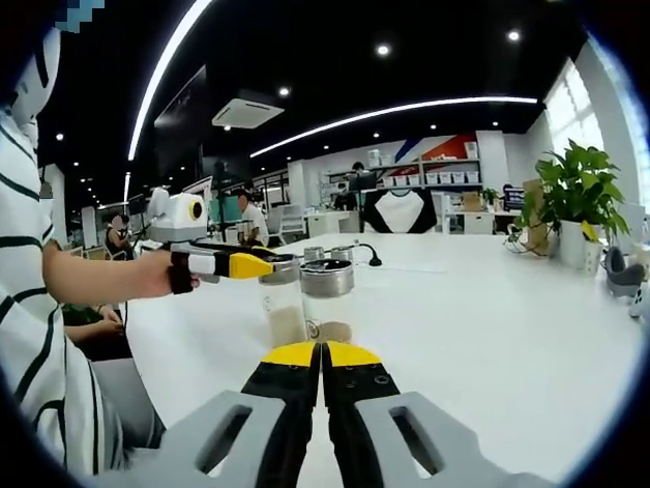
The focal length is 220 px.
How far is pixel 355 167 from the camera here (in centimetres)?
501.7

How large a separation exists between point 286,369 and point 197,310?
1.310ft

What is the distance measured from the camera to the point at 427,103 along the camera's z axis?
2.740 meters

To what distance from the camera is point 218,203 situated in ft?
6.258

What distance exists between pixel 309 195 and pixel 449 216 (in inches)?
144.29

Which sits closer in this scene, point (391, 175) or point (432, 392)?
point (432, 392)

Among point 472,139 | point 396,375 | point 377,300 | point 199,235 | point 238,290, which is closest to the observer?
point 396,375

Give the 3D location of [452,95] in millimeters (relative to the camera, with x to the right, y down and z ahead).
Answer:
(2273, -2603, 2697)

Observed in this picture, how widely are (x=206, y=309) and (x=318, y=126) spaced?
14.274ft

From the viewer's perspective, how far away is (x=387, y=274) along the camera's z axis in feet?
1.726

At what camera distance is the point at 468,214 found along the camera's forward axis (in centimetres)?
230.4

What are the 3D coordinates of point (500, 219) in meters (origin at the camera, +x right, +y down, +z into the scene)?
(2.380, -0.333, 2.244)

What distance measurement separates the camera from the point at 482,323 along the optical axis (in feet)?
0.809

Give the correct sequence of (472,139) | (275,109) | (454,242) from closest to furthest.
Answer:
1. (454,242)
2. (275,109)
3. (472,139)

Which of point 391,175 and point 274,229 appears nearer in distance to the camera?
point 274,229

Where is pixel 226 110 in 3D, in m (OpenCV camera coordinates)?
(-1.411, -1.926, 2.482)

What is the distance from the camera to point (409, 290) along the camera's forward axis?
0.414 meters

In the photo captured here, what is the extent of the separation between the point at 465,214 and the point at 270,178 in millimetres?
4548

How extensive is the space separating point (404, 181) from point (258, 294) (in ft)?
16.437

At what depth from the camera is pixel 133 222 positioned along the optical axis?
3.104 metres

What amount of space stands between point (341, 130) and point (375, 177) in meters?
1.880

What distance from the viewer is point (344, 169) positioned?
204.46 inches

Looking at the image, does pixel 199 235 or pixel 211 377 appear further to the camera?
pixel 199 235
